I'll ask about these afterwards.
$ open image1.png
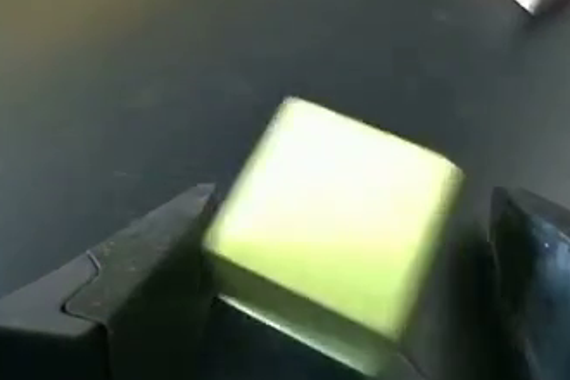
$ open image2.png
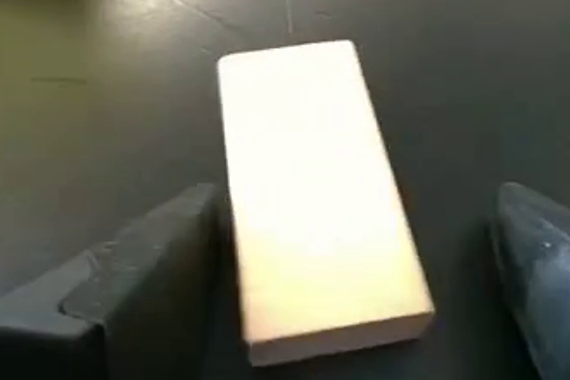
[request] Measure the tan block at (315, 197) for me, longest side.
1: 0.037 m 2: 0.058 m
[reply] 2
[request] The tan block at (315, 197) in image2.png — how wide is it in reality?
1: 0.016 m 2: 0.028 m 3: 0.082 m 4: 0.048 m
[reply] 2
